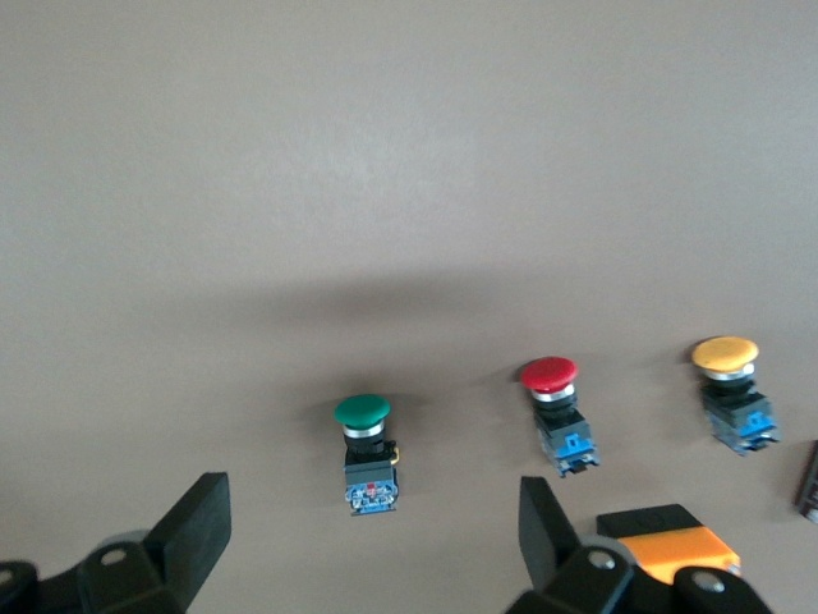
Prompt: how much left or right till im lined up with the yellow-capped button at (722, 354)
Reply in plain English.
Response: Roughly 23.1 cm to the right for the yellow-capped button at (722, 354).

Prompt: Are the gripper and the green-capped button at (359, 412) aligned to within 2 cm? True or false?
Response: False

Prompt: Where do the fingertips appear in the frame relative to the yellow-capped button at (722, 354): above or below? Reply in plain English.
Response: In the frame, the fingertips are below the yellow-capped button at (722, 354).

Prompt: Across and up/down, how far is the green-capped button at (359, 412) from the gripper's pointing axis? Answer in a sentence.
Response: The sideways and vertical offset from the gripper's axis to the green-capped button at (359, 412) is 2.4 cm to the left and 3.2 cm down.

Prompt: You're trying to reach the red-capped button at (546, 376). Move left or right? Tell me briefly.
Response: Right.

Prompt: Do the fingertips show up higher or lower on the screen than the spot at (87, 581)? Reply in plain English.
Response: The fingertips are higher in the picture.

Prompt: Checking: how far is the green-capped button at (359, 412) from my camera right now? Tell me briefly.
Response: Somewhere near 34.1 cm.

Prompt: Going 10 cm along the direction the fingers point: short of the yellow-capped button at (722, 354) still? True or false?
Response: True

